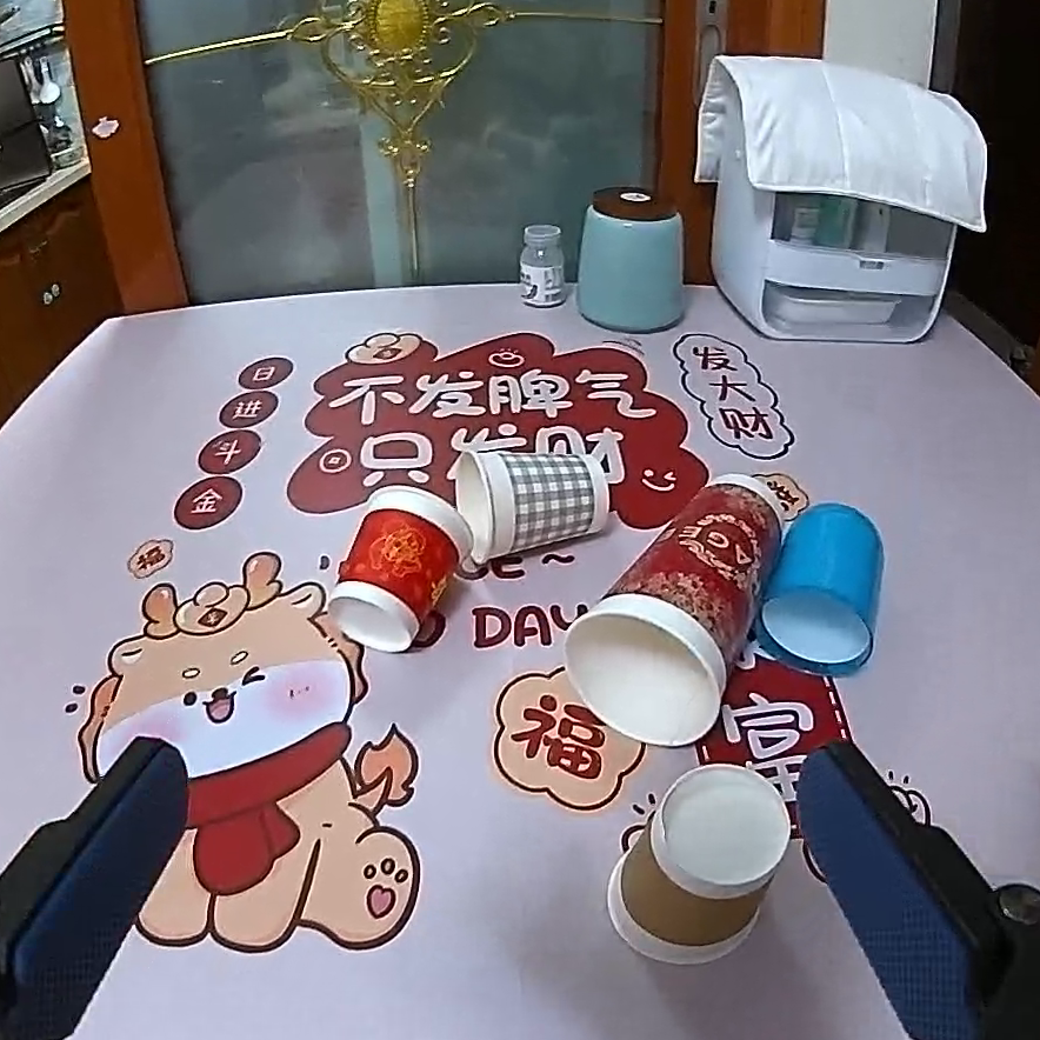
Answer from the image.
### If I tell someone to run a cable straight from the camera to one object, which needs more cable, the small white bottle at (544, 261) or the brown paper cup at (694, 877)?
the small white bottle

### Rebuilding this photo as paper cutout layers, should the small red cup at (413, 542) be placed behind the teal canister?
no

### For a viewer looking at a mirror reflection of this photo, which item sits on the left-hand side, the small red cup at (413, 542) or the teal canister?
the teal canister

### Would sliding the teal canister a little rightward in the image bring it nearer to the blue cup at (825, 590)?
yes

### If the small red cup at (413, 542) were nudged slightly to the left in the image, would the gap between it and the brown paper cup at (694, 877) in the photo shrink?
no

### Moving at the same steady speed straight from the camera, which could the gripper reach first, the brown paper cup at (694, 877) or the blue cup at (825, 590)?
the brown paper cup

